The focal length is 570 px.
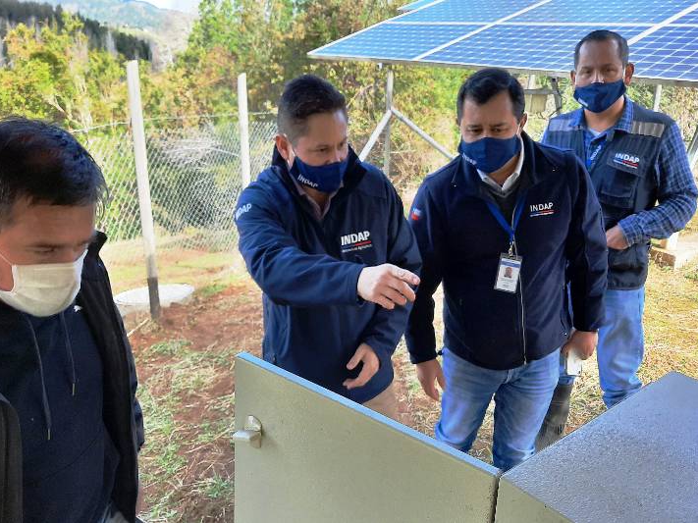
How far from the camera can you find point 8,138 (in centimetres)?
99

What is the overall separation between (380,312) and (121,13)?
538cm

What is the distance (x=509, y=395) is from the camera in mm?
2136

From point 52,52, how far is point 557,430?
5.10 m

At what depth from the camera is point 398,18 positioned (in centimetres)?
532

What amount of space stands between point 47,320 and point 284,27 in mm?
7585

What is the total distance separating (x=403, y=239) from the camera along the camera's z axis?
181 cm

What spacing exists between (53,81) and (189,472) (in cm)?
394

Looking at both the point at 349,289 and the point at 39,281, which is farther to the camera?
the point at 349,289

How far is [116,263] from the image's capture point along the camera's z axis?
476cm

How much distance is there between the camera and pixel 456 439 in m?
2.17

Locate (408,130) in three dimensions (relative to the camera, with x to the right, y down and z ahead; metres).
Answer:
(0.91, -2.00, 8.79)

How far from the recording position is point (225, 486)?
9.41ft

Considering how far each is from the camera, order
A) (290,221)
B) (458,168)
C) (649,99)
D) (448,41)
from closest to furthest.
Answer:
1. (290,221)
2. (458,168)
3. (448,41)
4. (649,99)

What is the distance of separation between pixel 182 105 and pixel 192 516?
504 centimetres

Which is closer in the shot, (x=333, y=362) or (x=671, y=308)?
(x=333, y=362)

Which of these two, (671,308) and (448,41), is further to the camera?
(671,308)

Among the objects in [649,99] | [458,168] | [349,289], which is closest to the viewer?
[349,289]

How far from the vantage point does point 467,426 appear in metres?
2.14

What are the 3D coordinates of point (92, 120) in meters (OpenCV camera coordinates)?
(-2.44, -1.35, 5.41)

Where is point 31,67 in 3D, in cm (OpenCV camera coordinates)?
(-279, -171, 499)

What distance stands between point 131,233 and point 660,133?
3821 millimetres

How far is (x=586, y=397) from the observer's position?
3.72 meters
